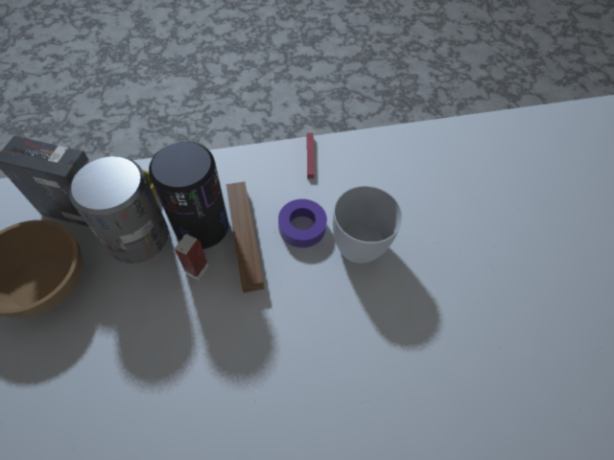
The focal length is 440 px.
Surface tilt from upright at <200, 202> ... 0 deg
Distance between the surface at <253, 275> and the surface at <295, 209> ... 4.0 inches
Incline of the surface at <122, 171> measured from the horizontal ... 0 deg
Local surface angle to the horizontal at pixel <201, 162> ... 0 deg
